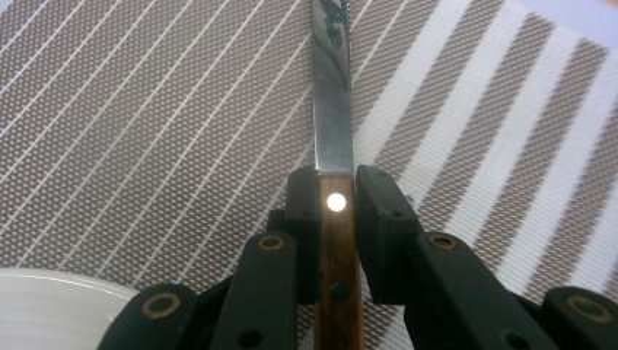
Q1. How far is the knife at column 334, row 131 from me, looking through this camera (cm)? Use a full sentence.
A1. From the lens, the knife at column 334, row 131 is about 9.5 cm away.

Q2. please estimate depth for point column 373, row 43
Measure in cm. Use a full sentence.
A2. The range from the camera to point column 373, row 43 is 12.8 cm.

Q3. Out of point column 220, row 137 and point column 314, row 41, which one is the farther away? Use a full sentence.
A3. Looking at point column 220, row 137 and point column 314, row 41, the one further back is point column 220, row 137.

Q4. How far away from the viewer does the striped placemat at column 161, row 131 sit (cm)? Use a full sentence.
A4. The striped placemat at column 161, row 131 has a depth from the camera of 12.2 cm.

